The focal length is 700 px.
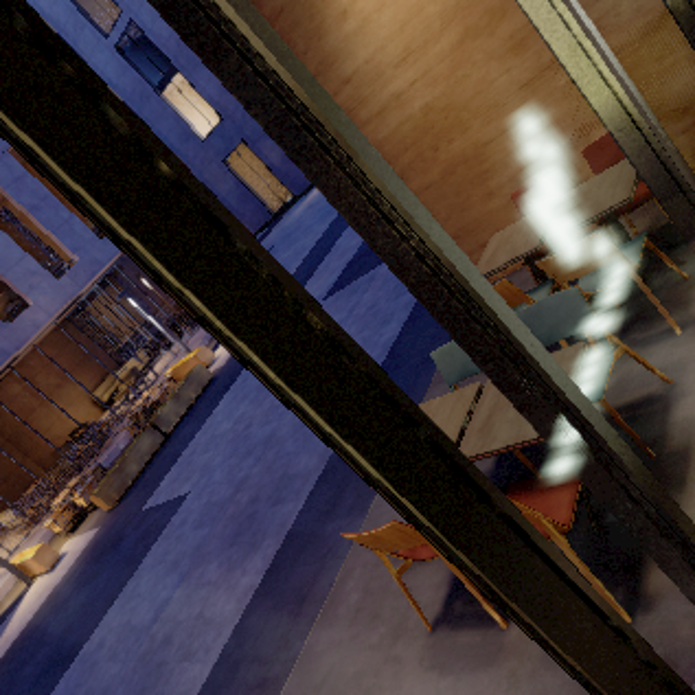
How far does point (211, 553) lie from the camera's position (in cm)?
848

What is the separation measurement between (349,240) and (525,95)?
11.3 m

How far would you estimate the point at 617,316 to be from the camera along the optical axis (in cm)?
506

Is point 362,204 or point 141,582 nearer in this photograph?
point 362,204

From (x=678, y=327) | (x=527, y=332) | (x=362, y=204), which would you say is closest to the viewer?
(x=362, y=204)

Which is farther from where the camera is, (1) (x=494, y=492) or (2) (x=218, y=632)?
(2) (x=218, y=632)

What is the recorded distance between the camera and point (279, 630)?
5.96 meters

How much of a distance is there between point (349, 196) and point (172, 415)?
47.4ft

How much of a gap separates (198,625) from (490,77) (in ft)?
19.6

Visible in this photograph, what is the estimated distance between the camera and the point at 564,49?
11.7ft

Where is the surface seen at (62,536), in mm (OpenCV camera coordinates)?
(-6730, 4490, 16171)

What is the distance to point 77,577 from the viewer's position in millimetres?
12311

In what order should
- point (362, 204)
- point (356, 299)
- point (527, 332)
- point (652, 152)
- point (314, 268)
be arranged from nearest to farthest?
point (362, 204)
point (527, 332)
point (652, 152)
point (356, 299)
point (314, 268)

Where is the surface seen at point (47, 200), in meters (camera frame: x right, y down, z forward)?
(-8.56, -4.11, 20.24)

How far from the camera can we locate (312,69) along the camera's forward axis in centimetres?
655

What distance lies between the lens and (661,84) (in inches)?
215

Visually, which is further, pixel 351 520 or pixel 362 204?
pixel 351 520

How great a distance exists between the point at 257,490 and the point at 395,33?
555 cm

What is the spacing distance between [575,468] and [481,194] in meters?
4.56

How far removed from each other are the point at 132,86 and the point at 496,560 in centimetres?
3649

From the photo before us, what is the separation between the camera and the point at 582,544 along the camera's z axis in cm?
362

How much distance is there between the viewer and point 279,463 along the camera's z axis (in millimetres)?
9107

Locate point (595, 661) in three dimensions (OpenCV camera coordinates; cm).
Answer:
(74, 94, 203)
